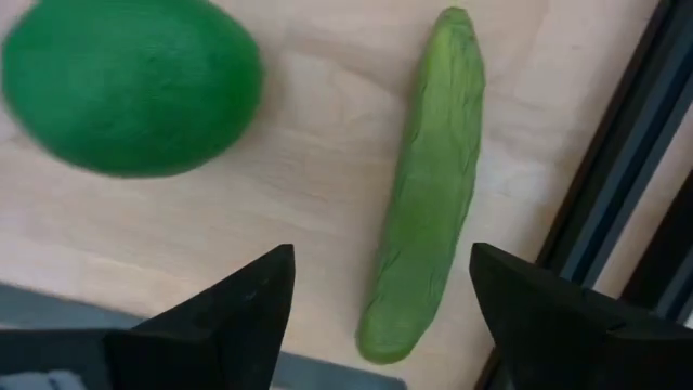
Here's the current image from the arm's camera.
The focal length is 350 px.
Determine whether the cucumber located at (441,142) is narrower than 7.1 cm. Yes
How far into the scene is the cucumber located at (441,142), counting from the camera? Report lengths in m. 0.138 m
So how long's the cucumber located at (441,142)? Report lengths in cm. 15.2 cm
